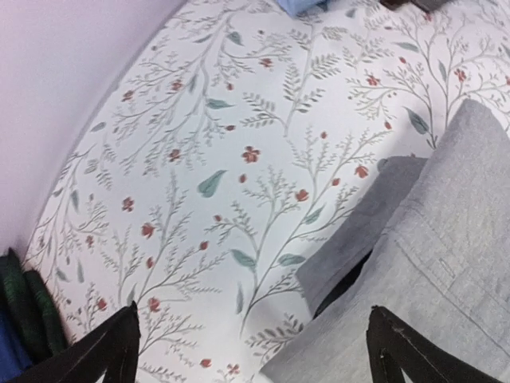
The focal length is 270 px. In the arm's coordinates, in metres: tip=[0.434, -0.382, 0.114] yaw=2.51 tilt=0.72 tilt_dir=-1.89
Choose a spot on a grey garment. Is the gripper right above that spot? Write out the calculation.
Grey garment: pixel (356, 237)
Spot straight below the gripper: (294, 285)
Error right in the image ≈ 0.049 m
Error up in the image ≈ 0.036 m
Image right, in the arm's axes = (cos(yaw), sin(yaw)) = (cos(2.51), sin(2.51)) = (-0.807, 0.590)
Image up, in the arm's axes = (-sin(yaw), cos(yaw)) = (-0.590, -0.807)
Move = error right * image right + error up * image up = 0.049 * (-0.807, 0.590) + 0.036 * (-0.590, -0.807) = (-0.061, 0.000) m
New position = tip + move = (0.434, -0.382) + (-0.061, 0.000) = (0.373, -0.382) m
Distance to move = sqrt((-0.061)^2 + 0.000^2) = 0.061 m
Lined up (within 0.02 m)? 0.061 >= 0.02, so no
